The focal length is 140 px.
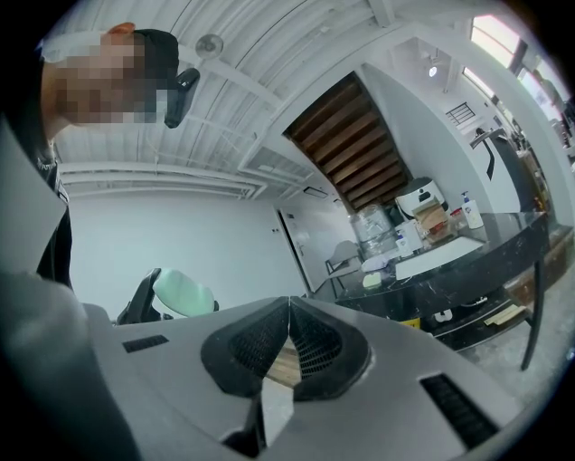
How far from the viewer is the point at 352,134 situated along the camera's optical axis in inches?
64.43

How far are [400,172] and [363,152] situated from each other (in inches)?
33.03

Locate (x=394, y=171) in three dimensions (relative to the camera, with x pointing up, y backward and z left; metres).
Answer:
(1.074, -2.012, -1.953)

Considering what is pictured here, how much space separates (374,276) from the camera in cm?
63.3

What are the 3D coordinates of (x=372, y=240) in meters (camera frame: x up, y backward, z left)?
(-0.136, -1.699, -1.170)

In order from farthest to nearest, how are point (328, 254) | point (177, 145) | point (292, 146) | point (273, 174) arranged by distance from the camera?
1. point (328, 254)
2. point (273, 174)
3. point (292, 146)
4. point (177, 145)

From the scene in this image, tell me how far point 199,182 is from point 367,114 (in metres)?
2.576

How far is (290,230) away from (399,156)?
254.9 centimetres

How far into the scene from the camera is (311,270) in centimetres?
293.0

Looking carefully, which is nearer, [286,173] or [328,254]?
[286,173]

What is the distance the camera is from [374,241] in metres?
1.684

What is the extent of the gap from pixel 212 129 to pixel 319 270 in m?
3.305

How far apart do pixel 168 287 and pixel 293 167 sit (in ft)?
9.912

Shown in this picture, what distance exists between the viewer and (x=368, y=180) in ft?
7.678

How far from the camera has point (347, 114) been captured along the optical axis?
4.704 ft

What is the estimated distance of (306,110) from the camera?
1.513 metres

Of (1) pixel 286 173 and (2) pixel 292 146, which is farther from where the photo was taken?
(1) pixel 286 173

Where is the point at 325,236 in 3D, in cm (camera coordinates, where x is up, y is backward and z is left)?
(-19.2, -407.1, -113.8)

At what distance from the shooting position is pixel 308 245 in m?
3.267

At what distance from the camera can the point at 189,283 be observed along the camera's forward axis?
0.151m

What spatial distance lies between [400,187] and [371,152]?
40.27 inches

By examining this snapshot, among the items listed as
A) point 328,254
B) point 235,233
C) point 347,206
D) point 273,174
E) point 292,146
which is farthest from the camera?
point 328,254

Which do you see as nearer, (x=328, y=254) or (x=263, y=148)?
(x=263, y=148)
